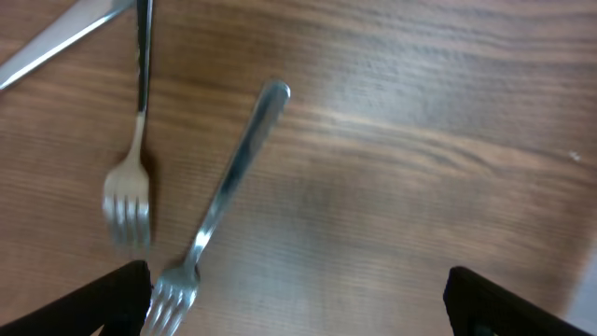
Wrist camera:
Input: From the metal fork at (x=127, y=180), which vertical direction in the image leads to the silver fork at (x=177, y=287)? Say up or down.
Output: Down.
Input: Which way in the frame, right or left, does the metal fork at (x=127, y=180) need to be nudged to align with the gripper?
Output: Right.
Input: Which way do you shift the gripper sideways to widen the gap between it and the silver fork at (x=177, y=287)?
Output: Right.
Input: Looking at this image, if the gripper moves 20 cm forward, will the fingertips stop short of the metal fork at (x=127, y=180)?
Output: No.
